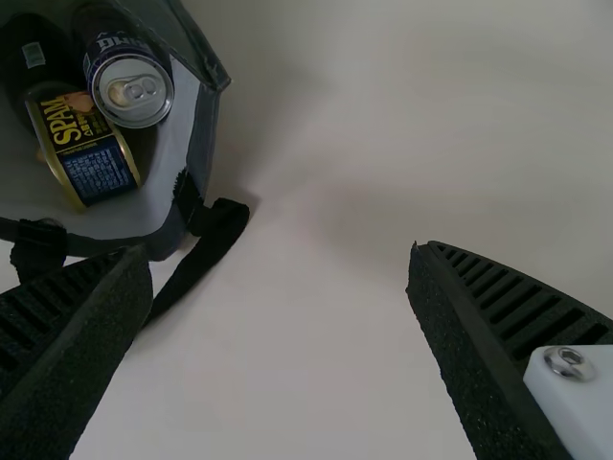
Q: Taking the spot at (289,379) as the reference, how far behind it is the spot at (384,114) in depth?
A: 4.0 centimetres.
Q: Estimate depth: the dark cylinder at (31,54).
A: 31.3 centimetres.
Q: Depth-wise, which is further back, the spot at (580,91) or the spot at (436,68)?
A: The spot at (436,68).
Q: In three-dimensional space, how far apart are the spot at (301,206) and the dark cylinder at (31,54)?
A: 27.2 centimetres.
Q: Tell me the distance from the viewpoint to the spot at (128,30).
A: 28.3 centimetres.
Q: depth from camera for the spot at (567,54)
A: 21.8 centimetres.
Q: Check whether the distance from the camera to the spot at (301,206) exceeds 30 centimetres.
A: No.
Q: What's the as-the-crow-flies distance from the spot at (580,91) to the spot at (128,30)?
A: 30.7 centimetres.
